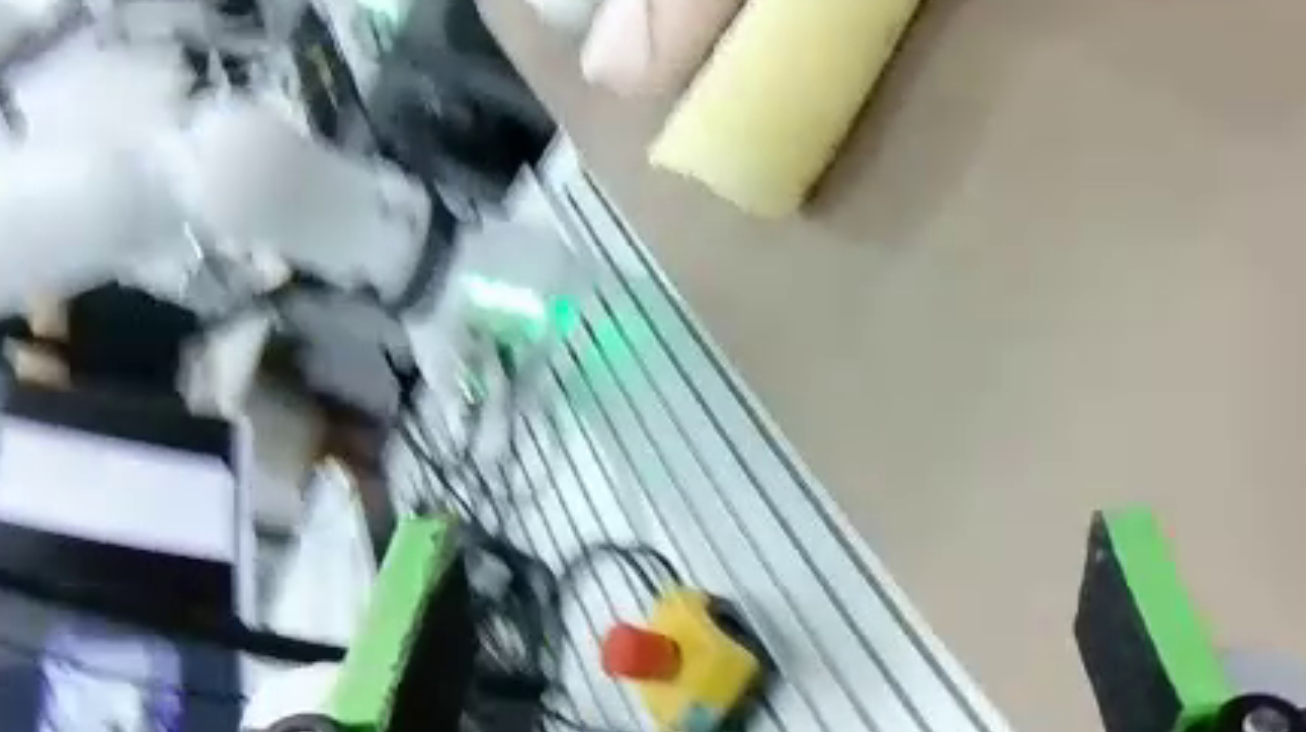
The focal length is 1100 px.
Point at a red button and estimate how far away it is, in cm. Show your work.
Position in the image: (642, 654)
Edge pixels: (606, 647), (680, 665)
Span in the image = √((680 − 606)² + (665 − 647)²) = 76 px
True span ≈ 4.9 cm
Distance = focal length × true span / span in the image = 1100 × 4.9 / 76 = 70.9 cm
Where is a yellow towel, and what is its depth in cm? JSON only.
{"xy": [763, 123], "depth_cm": 53.6}
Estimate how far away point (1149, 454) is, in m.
0.387
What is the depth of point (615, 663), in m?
0.660
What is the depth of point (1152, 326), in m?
0.404
